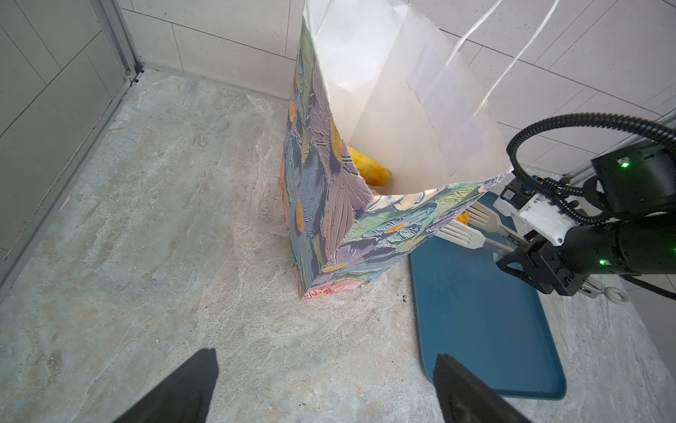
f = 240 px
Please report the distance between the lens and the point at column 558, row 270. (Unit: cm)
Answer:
30.7
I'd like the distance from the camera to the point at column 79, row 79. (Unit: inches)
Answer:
15.6
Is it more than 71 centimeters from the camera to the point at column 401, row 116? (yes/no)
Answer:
No
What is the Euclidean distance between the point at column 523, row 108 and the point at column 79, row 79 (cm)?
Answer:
90.2
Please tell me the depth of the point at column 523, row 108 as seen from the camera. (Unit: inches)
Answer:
22.4
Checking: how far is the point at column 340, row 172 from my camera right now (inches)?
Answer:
6.1
